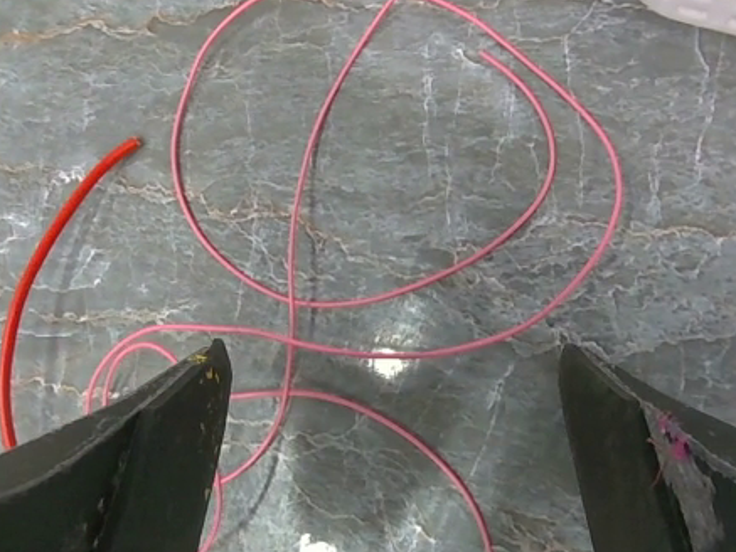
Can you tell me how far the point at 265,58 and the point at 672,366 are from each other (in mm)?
132

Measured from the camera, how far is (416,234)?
0.543ft

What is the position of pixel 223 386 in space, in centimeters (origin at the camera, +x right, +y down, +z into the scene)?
(-3.2, 2.4, 14.7)

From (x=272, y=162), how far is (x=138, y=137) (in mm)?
43

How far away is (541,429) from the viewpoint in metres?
0.15

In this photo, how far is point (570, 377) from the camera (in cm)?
14.1

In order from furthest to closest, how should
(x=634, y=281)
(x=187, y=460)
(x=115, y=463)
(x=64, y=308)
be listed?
(x=64, y=308)
(x=634, y=281)
(x=187, y=460)
(x=115, y=463)

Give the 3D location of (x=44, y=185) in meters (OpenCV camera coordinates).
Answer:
(-0.096, -0.027, 0.200)

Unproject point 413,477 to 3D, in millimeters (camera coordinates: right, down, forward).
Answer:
(11, 49, 160)

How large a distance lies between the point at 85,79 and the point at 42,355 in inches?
3.25

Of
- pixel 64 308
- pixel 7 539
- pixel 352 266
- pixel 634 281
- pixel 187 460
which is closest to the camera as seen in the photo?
pixel 7 539

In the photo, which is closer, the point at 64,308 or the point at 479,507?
the point at 479,507

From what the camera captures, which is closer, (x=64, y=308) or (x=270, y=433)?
(x=270, y=433)

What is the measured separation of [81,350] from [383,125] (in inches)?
4.19

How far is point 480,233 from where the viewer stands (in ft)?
0.53

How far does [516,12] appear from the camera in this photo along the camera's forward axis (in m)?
0.16

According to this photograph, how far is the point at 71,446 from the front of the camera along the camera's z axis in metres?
0.09

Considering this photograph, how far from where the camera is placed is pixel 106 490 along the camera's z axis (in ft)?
0.29

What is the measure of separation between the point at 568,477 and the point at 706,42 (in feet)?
0.35

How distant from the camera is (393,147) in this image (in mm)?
169

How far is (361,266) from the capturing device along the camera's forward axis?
0.554 ft

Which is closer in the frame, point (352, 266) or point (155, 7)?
point (352, 266)
